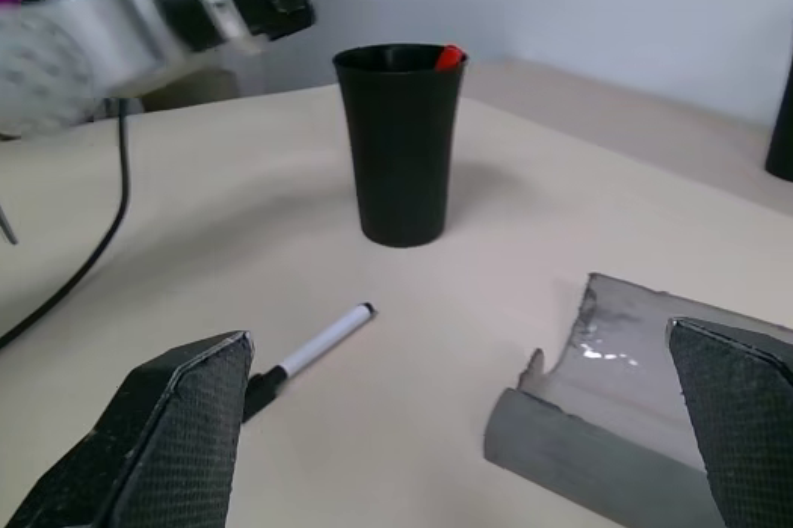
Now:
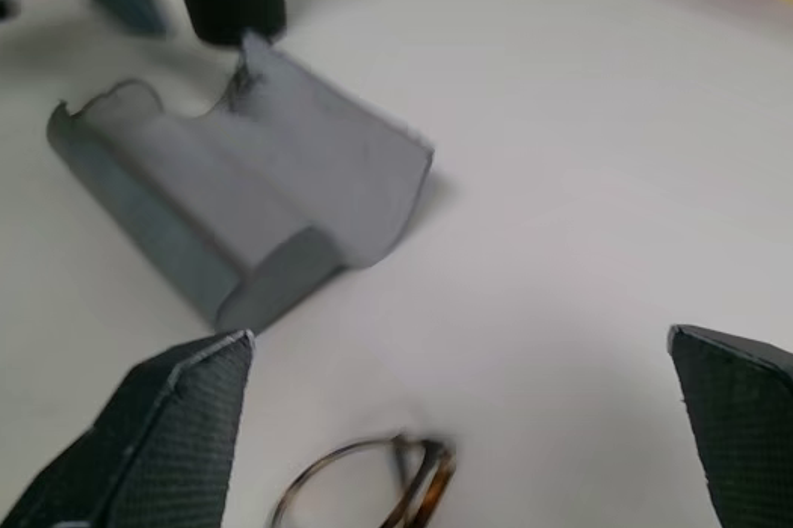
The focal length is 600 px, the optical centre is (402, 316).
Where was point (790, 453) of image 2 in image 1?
on the gripper
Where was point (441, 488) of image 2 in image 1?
out of view
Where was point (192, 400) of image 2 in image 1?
on the gripper
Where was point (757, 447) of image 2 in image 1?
on the gripper
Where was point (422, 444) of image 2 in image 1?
out of view
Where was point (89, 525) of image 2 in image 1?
on the gripper
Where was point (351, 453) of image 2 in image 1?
out of view
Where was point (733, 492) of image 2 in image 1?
on the gripper
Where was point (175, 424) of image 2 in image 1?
on the gripper
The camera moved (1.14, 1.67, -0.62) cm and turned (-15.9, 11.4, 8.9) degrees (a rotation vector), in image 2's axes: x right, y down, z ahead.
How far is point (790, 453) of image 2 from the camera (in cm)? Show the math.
In image 1: it moves with the camera, so can't triangulate
Estimated depth ≈ 7.0 cm
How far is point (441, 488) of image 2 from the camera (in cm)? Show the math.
In image 1: out of view, so can't triangulate
Estimated depth ≈ 19.4 cm
